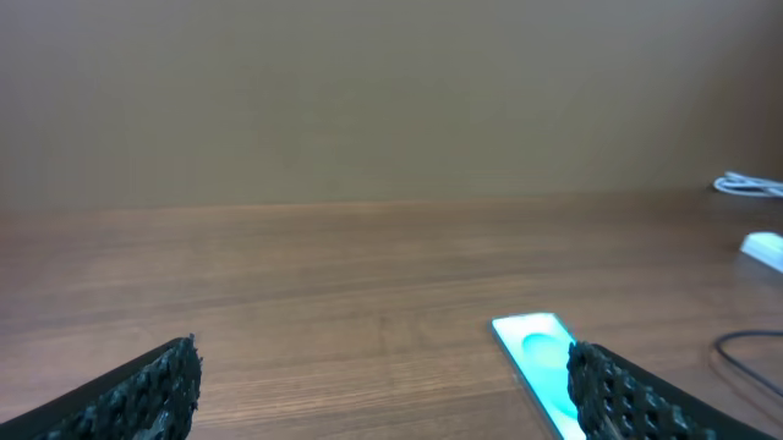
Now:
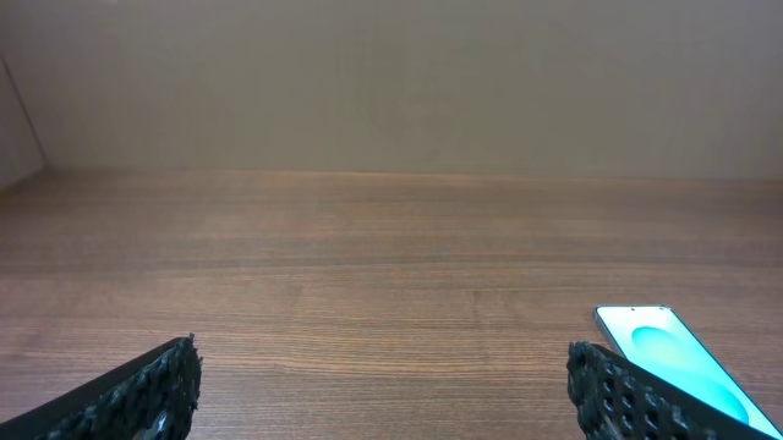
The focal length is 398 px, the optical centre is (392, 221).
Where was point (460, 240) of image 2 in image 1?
[366, 267]
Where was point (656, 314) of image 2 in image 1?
[542, 321]
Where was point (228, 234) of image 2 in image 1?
[114, 281]
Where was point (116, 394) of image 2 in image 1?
on the gripper
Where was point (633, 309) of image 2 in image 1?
[523, 319]
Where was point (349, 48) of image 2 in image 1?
[244, 81]
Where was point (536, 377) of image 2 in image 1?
[439, 395]
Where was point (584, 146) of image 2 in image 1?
[476, 169]
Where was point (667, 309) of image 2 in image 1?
[551, 315]
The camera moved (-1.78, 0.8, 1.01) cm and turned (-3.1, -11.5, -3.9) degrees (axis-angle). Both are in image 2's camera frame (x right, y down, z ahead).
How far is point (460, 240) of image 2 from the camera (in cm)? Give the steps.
In image 1: (366, 267)
Lens distortion: small
Corrected for the turn = (366, 267) rotated by (3.1, 11.5, 3.9) degrees = (444, 246)
Parallax in x = 444 - 460 = -16 px
Pixels from centre = 444 - 392 = 52 px
Depth = (focal length · move right - pixels from centre · move ahead) / parallax = (398 · (-1.78) - 52 · 1.01) / (-16) = (-708.44 - 52.52) / (-16) = -760.96 / (-16) = 47.6 cm
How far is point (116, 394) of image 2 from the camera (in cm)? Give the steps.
In image 1: it moves with the camera, so can't triangulate
Depth ≈ 6.7 cm
